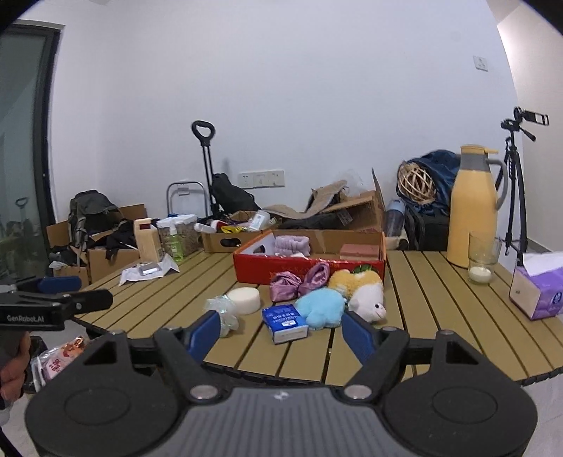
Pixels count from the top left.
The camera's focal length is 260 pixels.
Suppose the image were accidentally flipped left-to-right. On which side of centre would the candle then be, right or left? left
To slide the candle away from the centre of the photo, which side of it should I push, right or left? left
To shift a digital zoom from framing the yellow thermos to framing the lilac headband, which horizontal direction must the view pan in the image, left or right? left
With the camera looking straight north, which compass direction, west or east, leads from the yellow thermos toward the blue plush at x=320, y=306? west
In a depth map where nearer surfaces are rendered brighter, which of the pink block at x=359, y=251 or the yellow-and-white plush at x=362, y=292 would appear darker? the pink block
